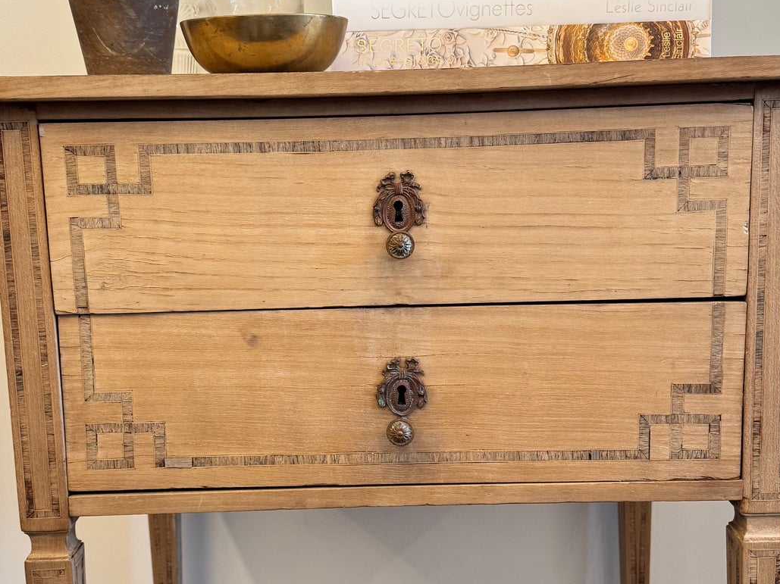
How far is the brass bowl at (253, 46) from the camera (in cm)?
75.2
